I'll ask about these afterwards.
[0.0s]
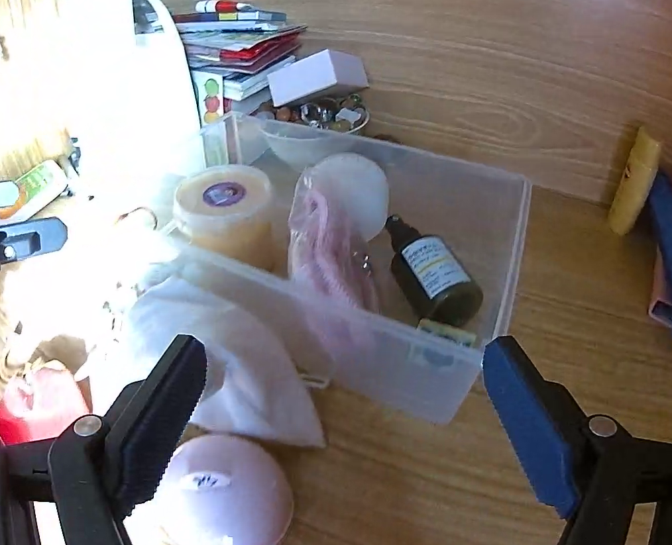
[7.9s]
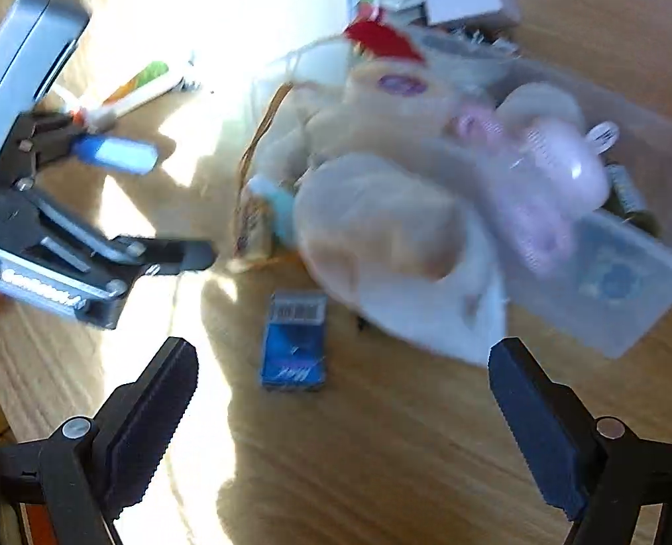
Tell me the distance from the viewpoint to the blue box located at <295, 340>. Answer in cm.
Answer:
18.3 cm
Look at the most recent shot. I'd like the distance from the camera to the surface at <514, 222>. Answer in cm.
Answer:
16.8 cm
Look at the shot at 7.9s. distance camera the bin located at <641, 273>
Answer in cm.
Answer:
13.5 cm
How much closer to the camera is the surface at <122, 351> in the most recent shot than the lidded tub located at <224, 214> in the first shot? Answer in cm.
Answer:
6.1 cm
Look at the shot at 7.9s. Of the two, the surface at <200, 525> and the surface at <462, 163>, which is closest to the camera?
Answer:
the surface at <200, 525>
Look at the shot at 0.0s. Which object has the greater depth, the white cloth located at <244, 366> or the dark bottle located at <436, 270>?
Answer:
the dark bottle
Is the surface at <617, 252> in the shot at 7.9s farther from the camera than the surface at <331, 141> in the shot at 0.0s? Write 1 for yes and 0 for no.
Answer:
0
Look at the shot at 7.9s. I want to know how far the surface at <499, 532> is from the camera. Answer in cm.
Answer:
12.7 cm
